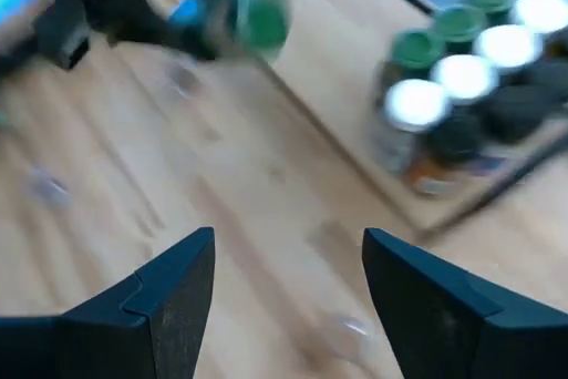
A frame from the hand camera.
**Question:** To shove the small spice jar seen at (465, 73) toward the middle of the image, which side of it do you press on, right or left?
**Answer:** right

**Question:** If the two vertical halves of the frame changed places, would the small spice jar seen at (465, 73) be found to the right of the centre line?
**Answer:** no

